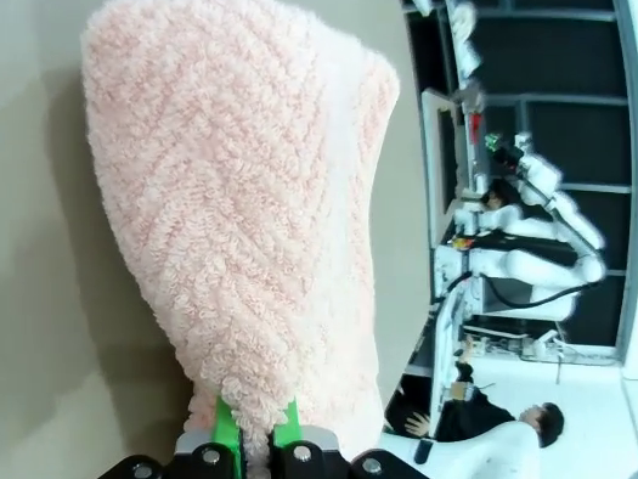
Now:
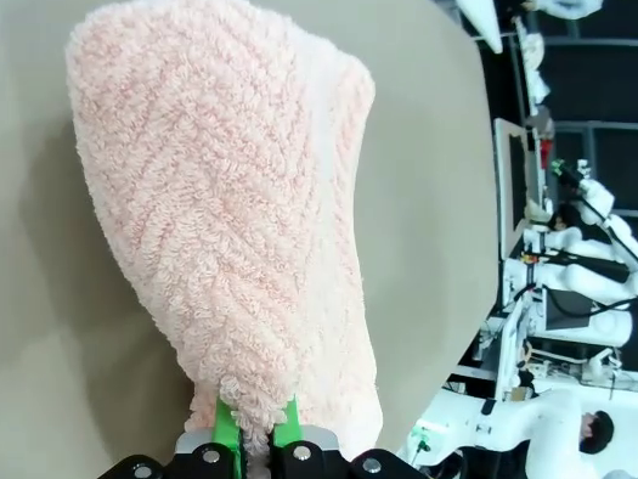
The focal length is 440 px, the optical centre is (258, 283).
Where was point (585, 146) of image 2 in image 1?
[517, 119]
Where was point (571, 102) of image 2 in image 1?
[503, 75]
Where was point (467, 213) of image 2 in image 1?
[384, 222]
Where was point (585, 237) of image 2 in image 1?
[523, 216]
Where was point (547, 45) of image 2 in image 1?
[478, 17]
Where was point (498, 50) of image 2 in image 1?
[426, 11]
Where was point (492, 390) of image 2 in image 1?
[429, 389]
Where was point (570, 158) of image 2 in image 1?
[505, 133]
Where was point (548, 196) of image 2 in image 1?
[479, 171]
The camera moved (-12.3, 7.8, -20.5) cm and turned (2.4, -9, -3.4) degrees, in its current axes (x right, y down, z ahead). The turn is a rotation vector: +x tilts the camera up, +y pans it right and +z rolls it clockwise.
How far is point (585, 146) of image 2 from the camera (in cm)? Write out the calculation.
In image 1: (517, 119)
Lens distortion: too large to triangulate
Estimated depth ≈ 356.9 cm
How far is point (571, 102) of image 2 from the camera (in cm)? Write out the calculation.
In image 1: (503, 75)
Lens distortion: too large to triangulate
Estimated depth ≈ 351.5 cm
